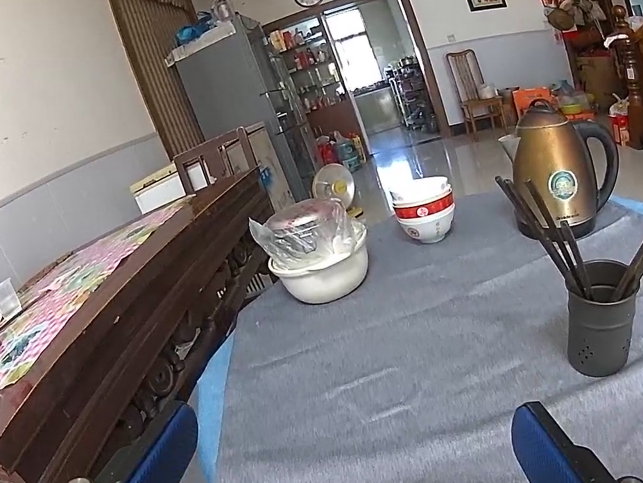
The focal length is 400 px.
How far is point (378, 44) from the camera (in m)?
4.048
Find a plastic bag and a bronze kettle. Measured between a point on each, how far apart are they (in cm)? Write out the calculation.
Plastic bag: at (314, 232), depth ≈ 61.6 cm
Bronze kettle: at (546, 148), depth ≈ 55.0 cm
Offset in the image plane ≈ 39.7 cm
Depth offset = 61.6 − 55.0 = 6.6 cm
Straight-line distance = √(offset in the image plane² + depth offset²) = √(39.7² + 6.6²) = 40.2 cm
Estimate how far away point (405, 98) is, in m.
4.426
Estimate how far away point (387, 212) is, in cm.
274.0
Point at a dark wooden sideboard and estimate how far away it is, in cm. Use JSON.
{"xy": [136, 347], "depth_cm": 48.5}
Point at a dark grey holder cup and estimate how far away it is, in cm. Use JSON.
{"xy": [600, 330], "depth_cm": 32.8}
